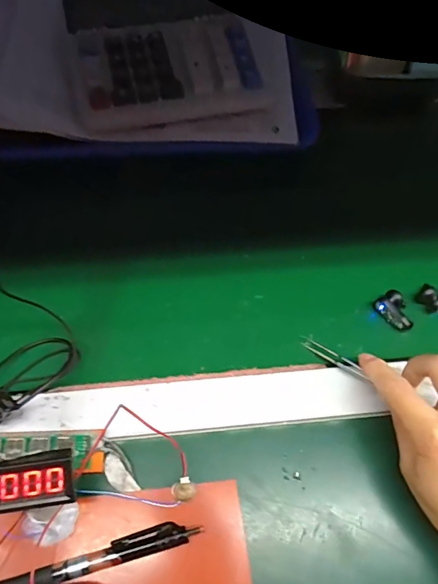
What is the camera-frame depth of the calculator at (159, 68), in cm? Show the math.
Edges: (74, 83), (257, 65)
Actual size parallel to the image plane ≈ 18.4 cm
Apparent size = sqrt((257 - 74)^2 + (83 - 65)^2) = 184 px
Focal length ≈ 420 px
Depth = focal length * actual size / apparent size = 420 * 18.4 / 184 = 42.0 cm
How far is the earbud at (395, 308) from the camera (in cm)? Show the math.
Edges: (382, 295), (408, 330)
Actual size parallel to the image plane ≈ 3.8 cm
Apparent size = sqrt((408 - 382)^2 + (330 - 295)^2) = 44 px
Depth = focal length * actual size / apparent size = 420 * 3.8 / 44 = 36.3 cm
